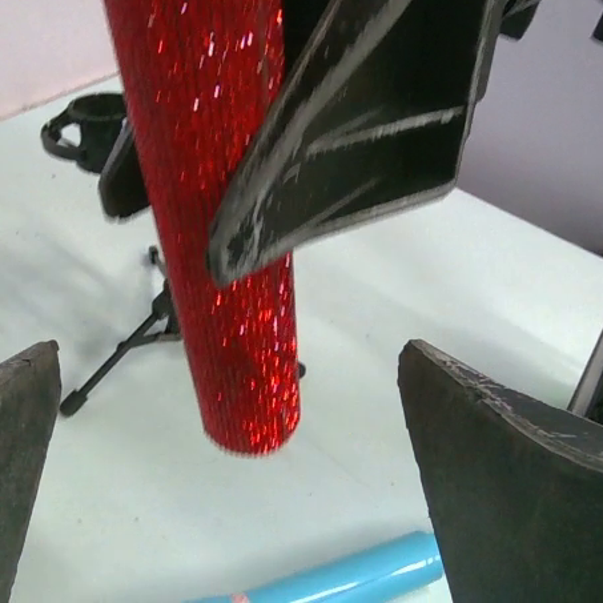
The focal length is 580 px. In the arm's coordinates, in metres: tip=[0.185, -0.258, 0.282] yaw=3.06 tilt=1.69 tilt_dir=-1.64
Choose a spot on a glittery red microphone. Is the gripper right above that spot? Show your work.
Glittery red microphone: pixel (195, 13)
Spot straight below the gripper: below the picture
Gap right in the picture: about -0.015 m
Gap up in the picture: about 0.025 m
Picture right, in the arm's axes = (cos(yaw), sin(yaw)) = (cos(3.06), sin(3.06)) = (-0.997, 0.082)
Picture up, in the arm's axes = (-sin(yaw), cos(yaw)) = (-0.082, -0.997)
Move = gap right * picture right + gap up * picture up = -0.015 * (-0.997, 0.082) + 0.025 * (-0.082, -0.997) = (0.013, -0.026) m
Target = tip + move = (0.185, -0.258) + (0.013, -0.026) = (0.198, -0.284) m
Length of the move = sqrt(0.013^2 + (-0.026)^2) = 0.029 m
Lined up (within 0.02 m)? 0.029 >= 0.02, so no
